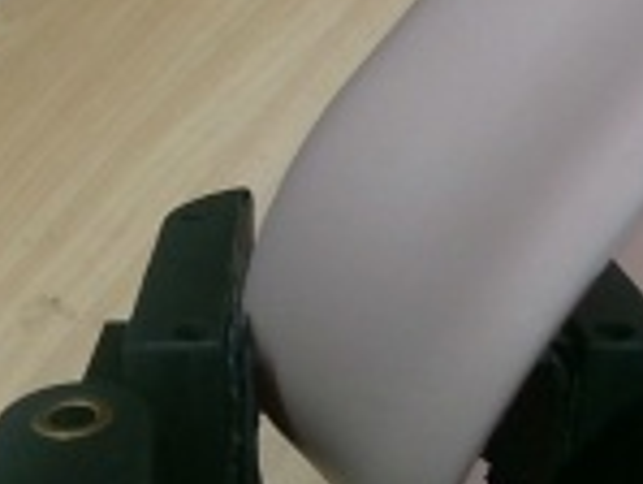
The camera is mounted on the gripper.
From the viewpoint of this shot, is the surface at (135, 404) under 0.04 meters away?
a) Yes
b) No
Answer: b) No
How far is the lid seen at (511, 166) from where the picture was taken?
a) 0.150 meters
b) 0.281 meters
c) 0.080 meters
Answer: c) 0.080 meters
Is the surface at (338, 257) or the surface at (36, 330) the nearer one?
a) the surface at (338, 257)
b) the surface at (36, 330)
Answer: a) the surface at (338, 257)
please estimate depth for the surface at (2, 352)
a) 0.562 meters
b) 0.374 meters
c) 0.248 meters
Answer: b) 0.374 meters
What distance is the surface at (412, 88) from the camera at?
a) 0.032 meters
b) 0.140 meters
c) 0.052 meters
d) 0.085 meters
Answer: d) 0.085 meters
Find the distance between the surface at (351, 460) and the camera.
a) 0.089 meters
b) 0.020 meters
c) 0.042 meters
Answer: a) 0.089 meters
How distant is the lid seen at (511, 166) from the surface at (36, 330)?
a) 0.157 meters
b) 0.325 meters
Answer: b) 0.325 meters
